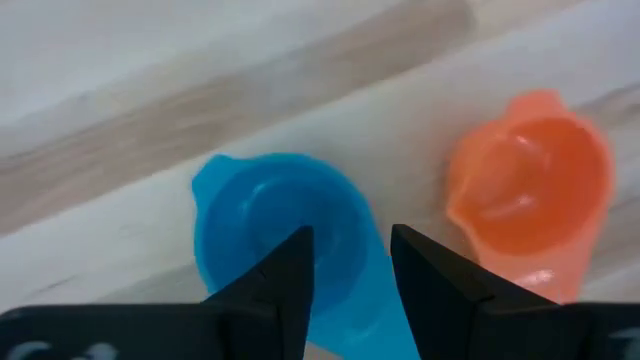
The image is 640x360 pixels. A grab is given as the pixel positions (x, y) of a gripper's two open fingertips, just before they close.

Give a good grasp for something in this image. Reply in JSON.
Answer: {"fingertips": [[497, 280], [520, 86]]}

